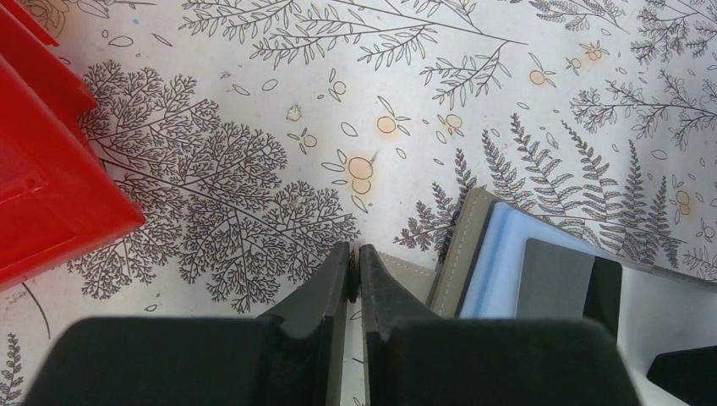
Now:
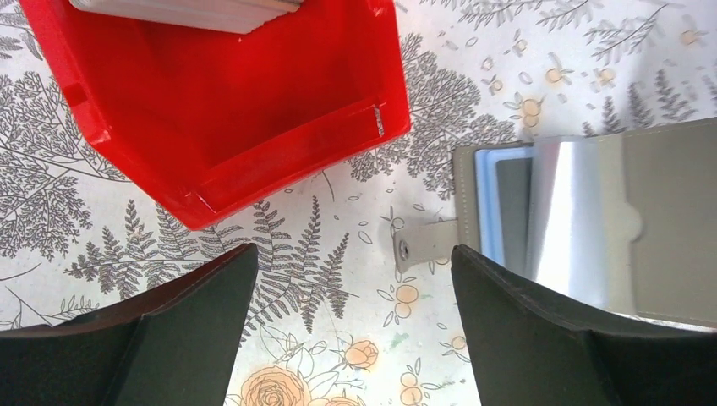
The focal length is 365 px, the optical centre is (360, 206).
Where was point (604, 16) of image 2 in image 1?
[442, 52]
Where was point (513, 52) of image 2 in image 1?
[330, 97]
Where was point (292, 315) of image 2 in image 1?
out of view
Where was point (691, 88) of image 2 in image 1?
[551, 135]
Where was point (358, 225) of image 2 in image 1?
hidden
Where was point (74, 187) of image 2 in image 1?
out of view
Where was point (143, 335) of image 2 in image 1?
on the gripper
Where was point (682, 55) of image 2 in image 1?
[535, 97]
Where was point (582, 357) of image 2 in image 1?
on the gripper
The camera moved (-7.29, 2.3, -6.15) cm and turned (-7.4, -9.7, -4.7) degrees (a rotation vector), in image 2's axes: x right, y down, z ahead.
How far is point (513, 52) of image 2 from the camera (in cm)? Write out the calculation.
Match in image 1: (330, 97)
Lens distortion: small
With the camera's turn undone = (330, 97) rotated by (7.4, 9.7, 4.7) degrees = (404, 43)
Parallax in x = 404 − 513 = -109 px
Pixels from centre = 404 − 360 = 44 px
Depth = (focal length × move right − pixels from centre × move ahead) / parallax = (365 × (-7.29) − 44 × (-6.15)) / (-109) = (-2660.85 − (-270.6)) / (-109) = -2390.25 / (-109) = 21.9 cm
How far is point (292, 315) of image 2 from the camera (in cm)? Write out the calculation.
Match in image 1: out of view, so can't triangulate
Depth by eye ≈ 20.8 cm
